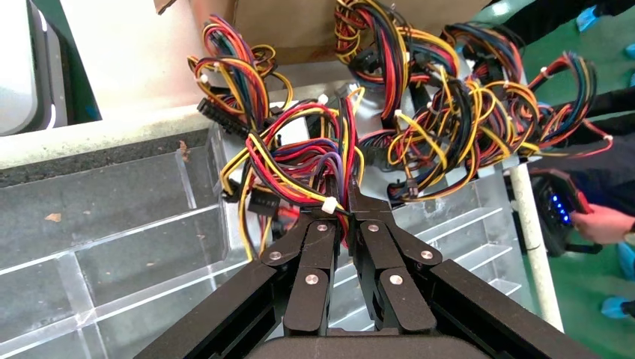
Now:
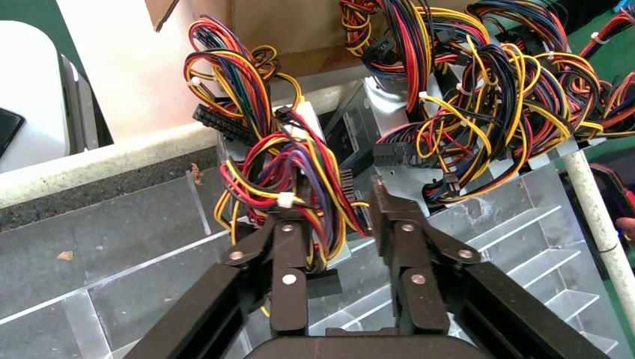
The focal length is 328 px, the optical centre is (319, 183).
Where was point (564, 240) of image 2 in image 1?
[501, 237]
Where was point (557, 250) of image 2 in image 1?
[494, 246]
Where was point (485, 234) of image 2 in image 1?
[437, 227]
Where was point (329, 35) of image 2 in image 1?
[320, 36]
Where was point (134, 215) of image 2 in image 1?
[122, 185]
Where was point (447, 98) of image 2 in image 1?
[418, 113]
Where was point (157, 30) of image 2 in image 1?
[159, 13]
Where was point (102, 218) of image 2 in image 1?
[90, 184]
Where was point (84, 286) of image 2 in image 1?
[72, 246]
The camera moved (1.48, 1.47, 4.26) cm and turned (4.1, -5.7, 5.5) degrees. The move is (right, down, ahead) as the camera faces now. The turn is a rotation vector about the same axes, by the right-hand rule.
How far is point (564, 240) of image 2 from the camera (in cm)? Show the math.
Match in image 1: (501, 237)
Lens distortion: small
With the camera's turn undone = (501, 237) rotated by (-4.1, 5.7, -5.5) degrees = (555, 245)
Shift in x = 555 - 564 = -9 px, too small to triangulate
Depth ~ 52.0 cm
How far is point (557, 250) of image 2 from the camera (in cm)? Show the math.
Match in image 1: (494, 246)
Lens distortion: small
With the camera's turn undone = (494, 246) rotated by (-4.1, 5.7, -5.5) degrees = (549, 255)
Shift in x = 549 - 557 = -8 px, too small to triangulate
Depth ~ 52.2 cm
